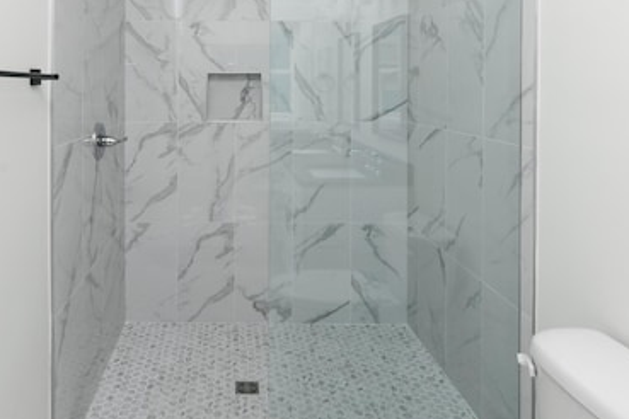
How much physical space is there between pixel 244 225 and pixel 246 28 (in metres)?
1.02

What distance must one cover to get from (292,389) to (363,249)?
1.76 ft

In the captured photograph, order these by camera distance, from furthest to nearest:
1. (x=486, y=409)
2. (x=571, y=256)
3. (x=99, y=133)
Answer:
(x=99, y=133)
(x=486, y=409)
(x=571, y=256)

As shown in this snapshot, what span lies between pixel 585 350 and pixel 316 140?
1.11m

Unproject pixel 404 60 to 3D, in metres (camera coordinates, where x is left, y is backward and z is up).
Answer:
(-0.31, -2.21, 0.51)

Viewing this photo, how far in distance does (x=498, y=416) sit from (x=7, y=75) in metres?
1.81

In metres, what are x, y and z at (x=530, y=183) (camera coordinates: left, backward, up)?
(-0.67, -2.05, 0.08)

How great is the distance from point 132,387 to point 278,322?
0.74 meters

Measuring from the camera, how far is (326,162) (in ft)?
7.46

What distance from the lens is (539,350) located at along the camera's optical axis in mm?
1518

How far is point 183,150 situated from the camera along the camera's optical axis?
3.34 m

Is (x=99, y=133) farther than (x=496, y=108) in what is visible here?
Yes

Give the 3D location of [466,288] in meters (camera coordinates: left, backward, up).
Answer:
(-0.53, -2.36, -0.28)

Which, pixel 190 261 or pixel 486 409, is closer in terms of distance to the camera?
pixel 486 409

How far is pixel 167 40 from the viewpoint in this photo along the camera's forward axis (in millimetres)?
3236

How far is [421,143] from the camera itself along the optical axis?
2.27m

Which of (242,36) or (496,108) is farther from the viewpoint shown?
(242,36)

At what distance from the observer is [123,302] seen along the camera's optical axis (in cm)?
339

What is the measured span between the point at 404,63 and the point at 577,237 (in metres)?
0.81

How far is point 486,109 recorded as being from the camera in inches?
86.5

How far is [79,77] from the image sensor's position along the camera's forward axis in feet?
7.51

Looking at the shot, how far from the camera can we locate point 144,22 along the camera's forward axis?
10.6 ft

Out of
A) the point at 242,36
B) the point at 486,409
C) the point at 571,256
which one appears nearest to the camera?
the point at 571,256
